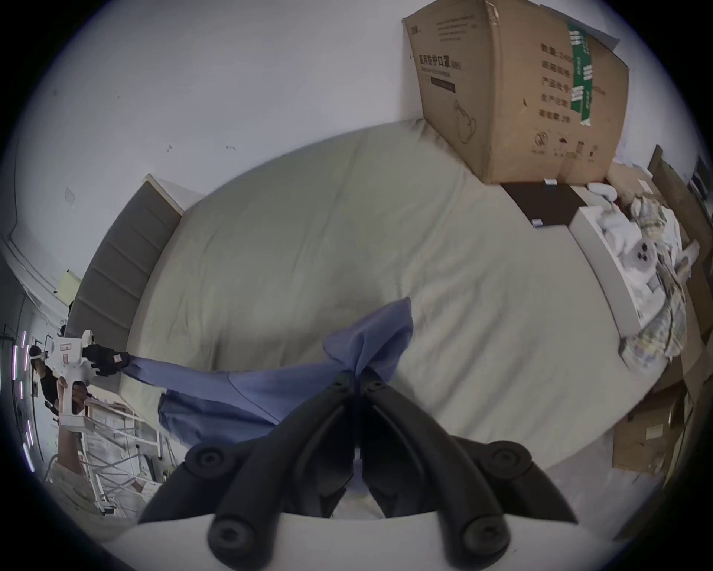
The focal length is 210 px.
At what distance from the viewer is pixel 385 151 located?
60.2 centimetres

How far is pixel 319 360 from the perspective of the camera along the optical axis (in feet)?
1.065

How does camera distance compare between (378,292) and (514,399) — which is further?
(378,292)

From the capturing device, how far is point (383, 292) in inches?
14.03

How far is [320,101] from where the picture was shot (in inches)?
26.30

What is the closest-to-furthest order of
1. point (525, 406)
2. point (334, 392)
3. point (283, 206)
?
point (334, 392) < point (525, 406) < point (283, 206)

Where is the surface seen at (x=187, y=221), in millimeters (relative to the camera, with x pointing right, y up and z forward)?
(-920, 353, 876)

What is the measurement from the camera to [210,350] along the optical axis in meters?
0.392

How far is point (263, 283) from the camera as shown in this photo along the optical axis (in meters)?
0.441

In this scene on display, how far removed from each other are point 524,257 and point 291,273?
46.7cm

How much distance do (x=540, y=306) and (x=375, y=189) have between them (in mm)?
451

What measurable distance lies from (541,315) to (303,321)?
413 millimetres

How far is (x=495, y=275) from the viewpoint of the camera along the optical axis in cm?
31.3

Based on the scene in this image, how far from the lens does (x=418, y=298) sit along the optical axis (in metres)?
0.334

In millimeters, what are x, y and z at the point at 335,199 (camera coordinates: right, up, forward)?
(-55, 229, 525)

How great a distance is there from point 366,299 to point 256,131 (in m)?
0.969

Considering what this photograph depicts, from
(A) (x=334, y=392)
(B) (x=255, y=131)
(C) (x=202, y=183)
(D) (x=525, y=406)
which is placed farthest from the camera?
(C) (x=202, y=183)

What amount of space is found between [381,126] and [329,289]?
2.632 ft

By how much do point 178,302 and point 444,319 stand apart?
29.39 inches

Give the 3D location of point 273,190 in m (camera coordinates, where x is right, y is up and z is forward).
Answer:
(-0.294, 0.336, 0.664)

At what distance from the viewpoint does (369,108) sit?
71.3 centimetres

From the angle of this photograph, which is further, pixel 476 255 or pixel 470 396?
pixel 476 255

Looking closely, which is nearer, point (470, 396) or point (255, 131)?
point (470, 396)
